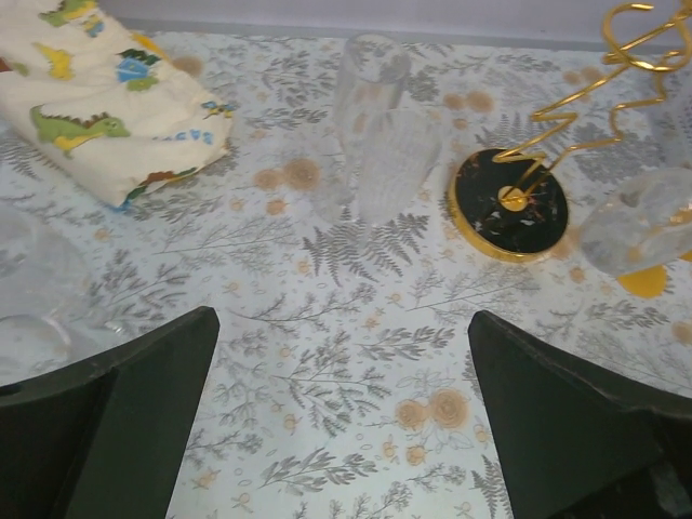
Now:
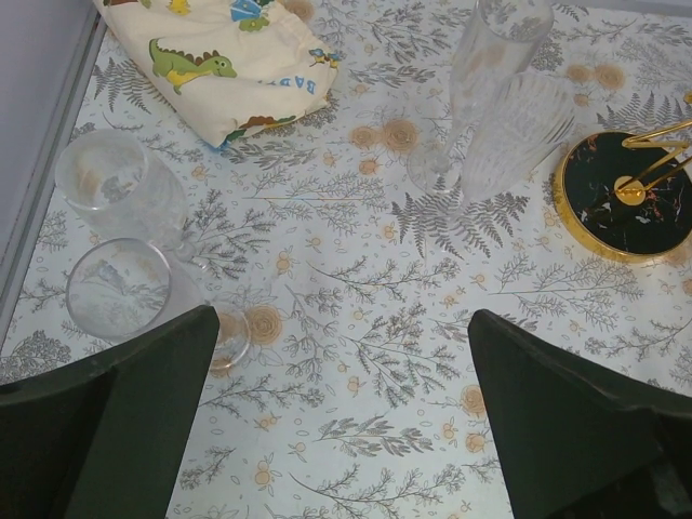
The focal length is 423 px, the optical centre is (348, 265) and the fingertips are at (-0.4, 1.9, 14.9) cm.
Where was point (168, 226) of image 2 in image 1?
[68, 294]
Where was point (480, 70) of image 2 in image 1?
[361, 108]
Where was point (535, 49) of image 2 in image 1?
[401, 87]
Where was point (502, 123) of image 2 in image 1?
[383, 154]
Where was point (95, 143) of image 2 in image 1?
out of view
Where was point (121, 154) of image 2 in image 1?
[5, 228]
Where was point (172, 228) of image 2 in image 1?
[74, 296]
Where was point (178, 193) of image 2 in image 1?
[76, 259]
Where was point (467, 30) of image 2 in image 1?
[341, 75]
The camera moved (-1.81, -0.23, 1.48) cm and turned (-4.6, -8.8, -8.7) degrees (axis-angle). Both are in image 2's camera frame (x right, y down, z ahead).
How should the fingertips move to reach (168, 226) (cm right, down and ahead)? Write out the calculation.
Same point in image 1: (68, 294)
Lens distortion: small, but the point shifts too little to triangulate reliably
Depth by eye ≈ 31.0 cm
Right of the camera = (x - centre x) · depth / focal length = (168 - 348) · 31.0 / 423 = -13.2 cm
Down from the camera = (y - centre y) · depth / focal length = (226 - 265) · 31.0 / 423 = -2.9 cm
Offset = (right, down, depth) - fingertips = (-13.2, -2.9, 31.0) - (-0.4, 1.9, 14.9) = (-12.8, -4.8, 16.1) cm
Is that point where the fingertips would close? no
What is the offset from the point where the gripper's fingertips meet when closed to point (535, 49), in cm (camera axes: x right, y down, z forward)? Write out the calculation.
Same point in image 1: (401, 87)
Lens distortion: small, but the point shifts too little to triangulate reliably
Depth by eye ≈ 28.9 cm
Right of the camera ≈ 13.0 cm
Down from the camera ≈ -15.0 cm
Offset = (right, down, depth) - fingertips = (13.0, -15.0, 28.9) - (-0.4, 1.9, 14.9) = (13.4, -16.9, 14.0) cm
Is that point where the fingertips would close? no
